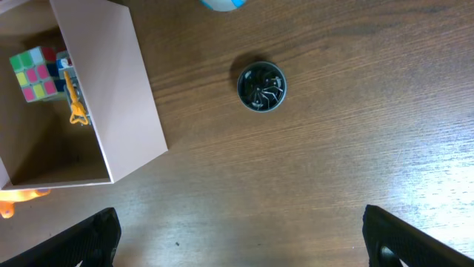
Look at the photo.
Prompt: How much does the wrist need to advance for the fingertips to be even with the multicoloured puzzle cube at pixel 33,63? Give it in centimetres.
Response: 21.8 centimetres

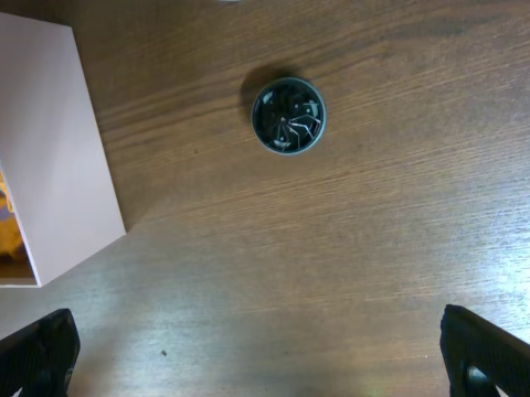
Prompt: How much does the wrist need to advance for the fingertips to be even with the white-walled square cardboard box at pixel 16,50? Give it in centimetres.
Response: 19.3 centimetres

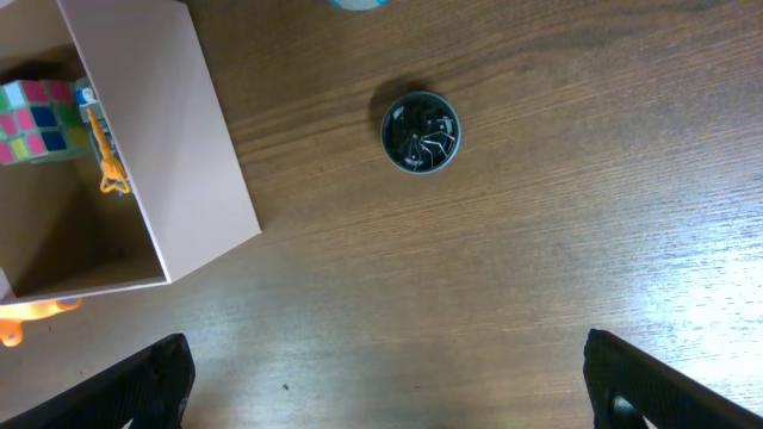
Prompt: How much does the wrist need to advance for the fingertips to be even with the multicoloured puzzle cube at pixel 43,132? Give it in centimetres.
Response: 23.2 centimetres

